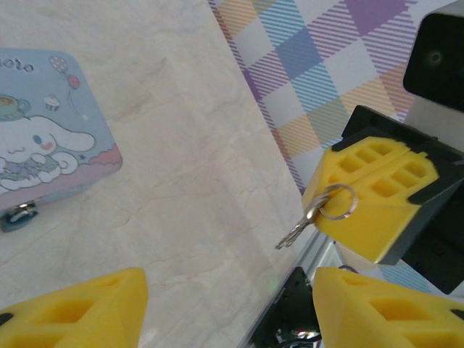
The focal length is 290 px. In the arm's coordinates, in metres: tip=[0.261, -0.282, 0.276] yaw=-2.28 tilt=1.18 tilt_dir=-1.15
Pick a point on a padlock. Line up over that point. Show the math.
Padlock: pixel (18, 216)
Going straight down, the gripper lands at: (17, 322)
Error right in the picture ≈ -0.034 m
Error up in the picture ≈ 0.076 m
Picture right, in the arm's axes = (cos(yaw), sin(yaw)) = (cos(-2.28), sin(-2.28)) = (-0.651, -0.759)
Picture up, in the arm's axes = (-sin(yaw), cos(yaw)) = (0.759, -0.651)
Move = error right · picture right + error up · picture up = -0.034 · (-0.651, -0.759) + 0.076 · (0.759, -0.651) = (0.080, -0.024) m
New position = tip + move = (0.261, -0.282) + (0.080, -0.024) = (0.341, -0.306) m
Length of the move = √(0.080² + (-0.024)²) = 0.084 m
Lined up before the move (within 0.02 m)? 0.084 ≥ 0.02, so no
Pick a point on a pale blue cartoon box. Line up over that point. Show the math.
Pale blue cartoon box: pixel (51, 123)
Going straight down, the gripper lands at: (17, 322)
Error right in the picture ≈ -0.042 m (as if seen from straight overhead; perspective puts the point's pixel right of the landing spot)
Error up in the picture ≈ 0.149 m
Picture right, in the arm's axes = (cos(yaw), sin(yaw)) = (cos(-2.28), sin(-2.28)) = (-0.651, -0.759)
Picture up, in the arm's axes = (-sin(yaw), cos(yaw)) = (0.759, -0.651)
Move = error right · picture right + error up · picture up = -0.042 · (-0.651, -0.759) + 0.149 · (0.759, -0.651) = (0.140, -0.065) m
New position = tip + move = (0.261, -0.282) + (0.140, -0.065) = (0.401, -0.347) m
Length of the move = √(0.140² + (-0.065)²) = 0.154 m
Lined up before the move (within 0.02 m)? 0.154 ≥ 0.02, so no
